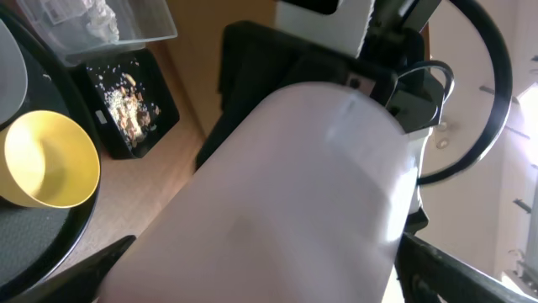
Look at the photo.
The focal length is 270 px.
Query: Lateral offset, tool tip to the yellow bowl at (49, 158), in centimetres?
Result: 29.4 centimetres left
Query: How much does the wrist need to advance for the fingertips to be even with the yellow bowl at (49, 158), in centimetres?
Result: 24.7 centimetres
